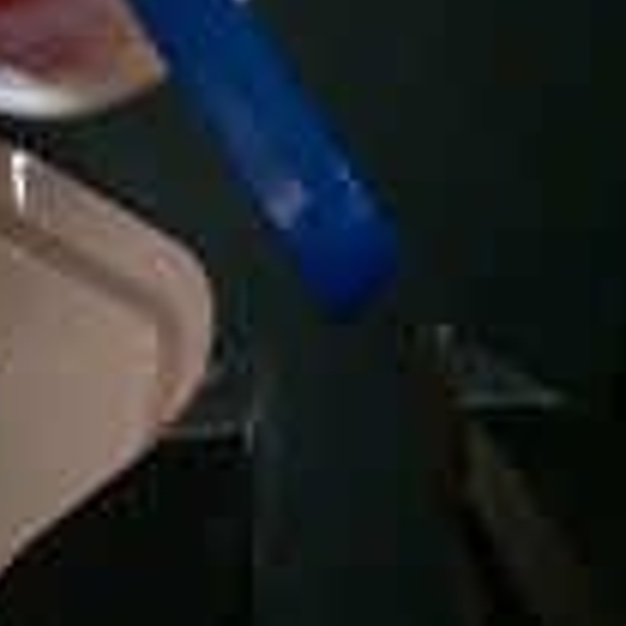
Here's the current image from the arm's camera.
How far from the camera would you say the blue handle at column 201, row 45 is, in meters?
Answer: 0.138 meters.
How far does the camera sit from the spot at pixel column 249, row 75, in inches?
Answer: 5.4 inches.
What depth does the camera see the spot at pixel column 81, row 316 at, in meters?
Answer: 0.266 meters.
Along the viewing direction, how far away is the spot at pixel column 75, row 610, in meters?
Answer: 0.081 meters.
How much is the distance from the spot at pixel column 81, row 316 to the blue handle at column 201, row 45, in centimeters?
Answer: 14.0 centimeters.
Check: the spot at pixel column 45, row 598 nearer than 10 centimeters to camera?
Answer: Yes.
